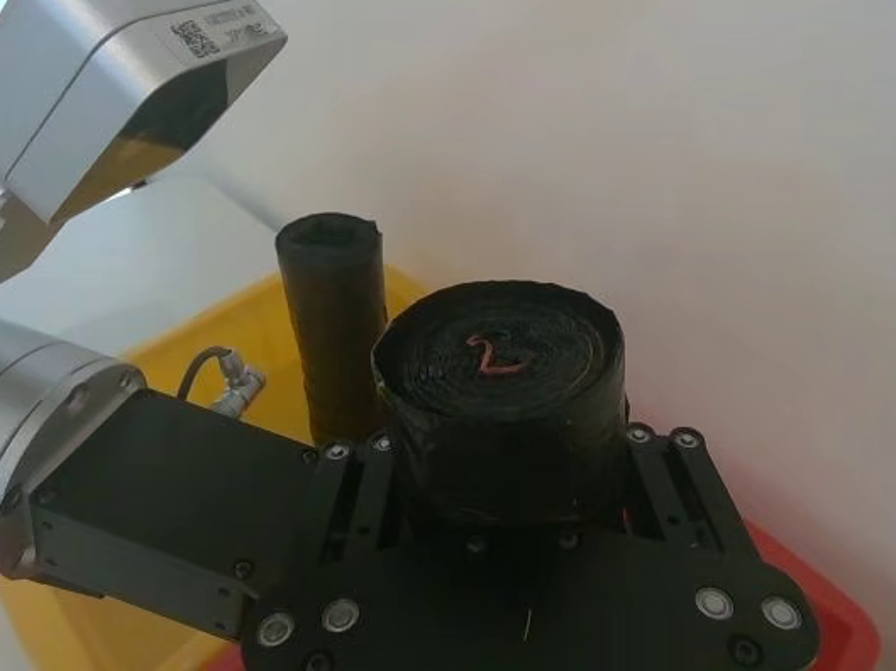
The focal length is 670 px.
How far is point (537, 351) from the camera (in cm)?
13.1
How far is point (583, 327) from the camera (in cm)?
13.5
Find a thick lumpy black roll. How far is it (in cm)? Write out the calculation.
Position in the image: (498, 373)
Edges: (499, 282), (499, 524)
Span in the image = 524 - 282 = 242 px
Actual span: about 5.0 cm
Depth = focal length * actual span / span in the image = 670 * 5.0 / 242 = 13.8 cm
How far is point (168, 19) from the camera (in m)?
0.104
